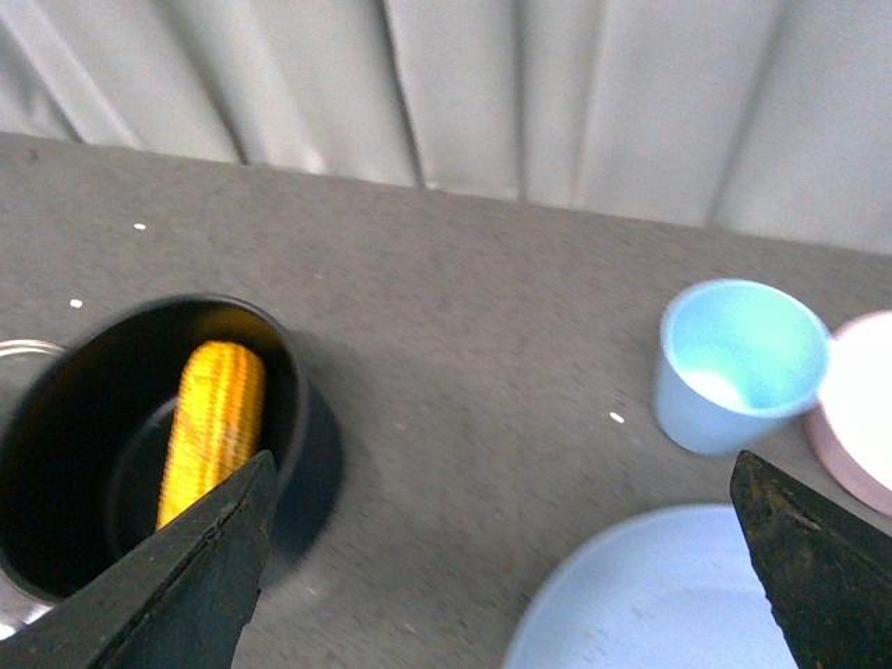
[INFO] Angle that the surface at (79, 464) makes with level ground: 89 degrees
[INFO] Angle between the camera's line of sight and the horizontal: 56 degrees
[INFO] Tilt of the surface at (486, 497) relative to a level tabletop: 0 degrees
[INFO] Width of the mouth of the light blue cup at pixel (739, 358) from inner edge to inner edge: 7 cm
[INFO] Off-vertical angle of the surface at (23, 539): 7 degrees
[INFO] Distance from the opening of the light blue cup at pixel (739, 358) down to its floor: 7 cm
